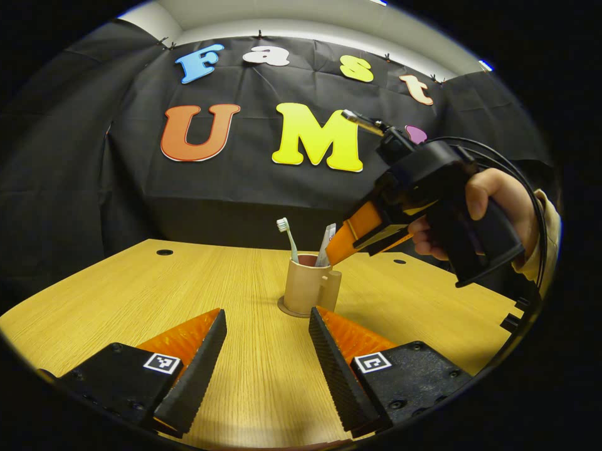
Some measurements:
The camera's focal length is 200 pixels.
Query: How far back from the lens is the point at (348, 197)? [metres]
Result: About 0.756 metres.
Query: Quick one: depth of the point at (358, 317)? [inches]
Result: Its depth is about 12.5 inches.
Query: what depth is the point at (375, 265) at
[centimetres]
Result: The point at (375, 265) sits about 65.2 centimetres away.
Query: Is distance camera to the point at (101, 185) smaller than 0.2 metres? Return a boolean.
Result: false
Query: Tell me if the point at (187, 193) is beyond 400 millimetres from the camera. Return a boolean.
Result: true
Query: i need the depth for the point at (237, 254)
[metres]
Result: The camera is 0.598 metres from the point at (237, 254).
